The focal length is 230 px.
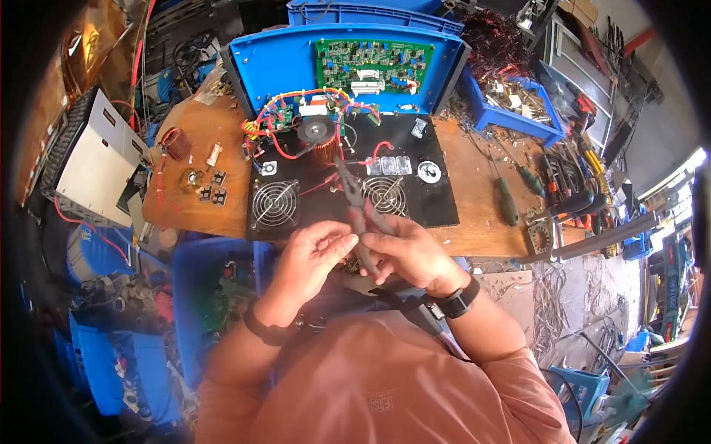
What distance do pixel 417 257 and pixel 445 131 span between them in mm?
380

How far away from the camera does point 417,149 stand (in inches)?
17.28

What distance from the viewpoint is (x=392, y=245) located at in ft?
0.83

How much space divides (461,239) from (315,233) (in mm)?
297

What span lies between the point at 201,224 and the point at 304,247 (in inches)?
10.41

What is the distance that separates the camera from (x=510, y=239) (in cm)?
42.3

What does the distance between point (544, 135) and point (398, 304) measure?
0.63 metres

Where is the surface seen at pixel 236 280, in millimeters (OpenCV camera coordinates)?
(-553, 280, 866)

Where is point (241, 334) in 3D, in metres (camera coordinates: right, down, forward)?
(-0.157, 0.153, 0.238)

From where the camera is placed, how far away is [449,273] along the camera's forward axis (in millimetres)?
254

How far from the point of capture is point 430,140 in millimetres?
451

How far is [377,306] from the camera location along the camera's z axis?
51.0 centimetres

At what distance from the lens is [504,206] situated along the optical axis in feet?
1.44

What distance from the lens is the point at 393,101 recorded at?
44.3 centimetres

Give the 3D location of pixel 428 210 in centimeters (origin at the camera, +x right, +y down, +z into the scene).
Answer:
(12.1, -1.2, 40.7)

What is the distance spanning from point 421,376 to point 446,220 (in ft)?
0.91

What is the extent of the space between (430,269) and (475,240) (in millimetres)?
227

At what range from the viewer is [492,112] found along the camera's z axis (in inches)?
18.07
